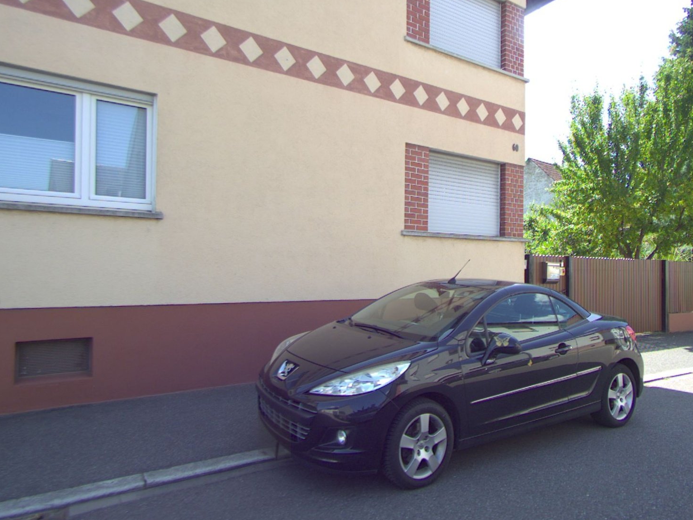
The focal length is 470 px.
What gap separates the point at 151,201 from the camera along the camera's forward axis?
5152 millimetres

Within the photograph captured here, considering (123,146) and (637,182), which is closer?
(123,146)

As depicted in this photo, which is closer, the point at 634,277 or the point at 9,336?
the point at 9,336

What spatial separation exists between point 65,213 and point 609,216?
11.8 metres

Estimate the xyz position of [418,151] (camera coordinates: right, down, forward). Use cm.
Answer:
(111, -160, 718)

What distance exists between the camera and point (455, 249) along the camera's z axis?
24.9 feet

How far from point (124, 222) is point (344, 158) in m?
2.91

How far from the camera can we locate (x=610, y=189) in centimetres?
1221

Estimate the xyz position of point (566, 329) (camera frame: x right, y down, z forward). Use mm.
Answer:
(1989, 604, 4211)

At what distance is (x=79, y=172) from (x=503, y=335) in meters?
4.42

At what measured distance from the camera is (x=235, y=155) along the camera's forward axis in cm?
562

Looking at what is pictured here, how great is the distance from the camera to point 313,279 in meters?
6.23

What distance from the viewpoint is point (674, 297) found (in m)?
11.4

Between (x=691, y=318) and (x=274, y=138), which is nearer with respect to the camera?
(x=274, y=138)

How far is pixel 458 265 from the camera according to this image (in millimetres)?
7649

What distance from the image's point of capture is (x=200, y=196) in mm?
5415

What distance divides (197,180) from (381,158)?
106 inches

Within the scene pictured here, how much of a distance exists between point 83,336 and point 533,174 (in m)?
35.5

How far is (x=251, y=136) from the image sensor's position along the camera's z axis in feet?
18.9

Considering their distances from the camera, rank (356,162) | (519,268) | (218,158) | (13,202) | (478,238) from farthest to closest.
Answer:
(519,268)
(478,238)
(356,162)
(218,158)
(13,202)

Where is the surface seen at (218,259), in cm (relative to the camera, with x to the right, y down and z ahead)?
(-152, -1, 555)

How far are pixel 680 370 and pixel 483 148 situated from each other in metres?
4.49

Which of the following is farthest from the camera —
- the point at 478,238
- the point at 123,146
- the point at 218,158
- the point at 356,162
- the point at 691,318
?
the point at 691,318
